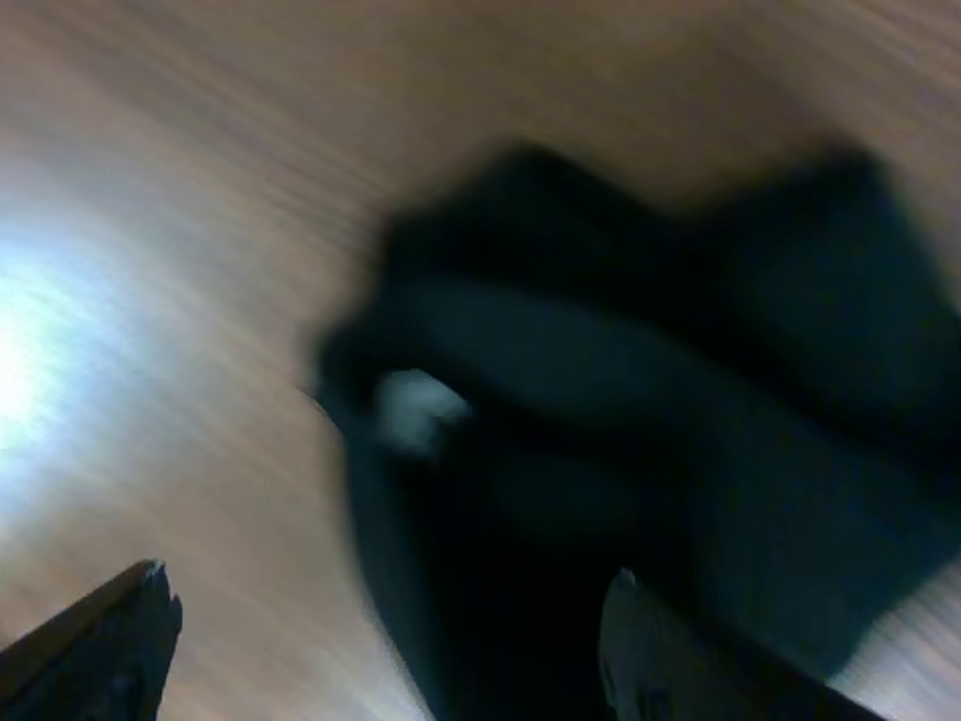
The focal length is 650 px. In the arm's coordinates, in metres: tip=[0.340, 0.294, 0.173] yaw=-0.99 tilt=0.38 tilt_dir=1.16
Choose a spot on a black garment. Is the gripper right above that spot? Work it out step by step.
Black garment: pixel (741, 431)
Going straight down, the gripper lands at: (480, 397)
Error right in the picture ~ 0.098 m
Error up in the picture ~ -0.008 m
Picture right, in the arm's axes = (cos(yaw), sin(yaw)) = (cos(-0.99), sin(-0.99)) = (0.549, -0.836)
Picture up, in the arm's axes = (-sin(yaw), cos(yaw)) = (0.836, 0.549)
Move = error right * picture right + error up * picture up = 0.098 * (0.549, -0.836) + (-0.008) * (0.836, 0.549) = (0.047, -0.086) m
New position = tip + move = (0.340, 0.294) + (0.047, -0.086) = (0.387, 0.208) m
Length of the move = sqrt(0.047**2 + (-0.086)**2) = 0.098 m
Lined up (within 0.02 m)? 0.098 >= 0.02, so no
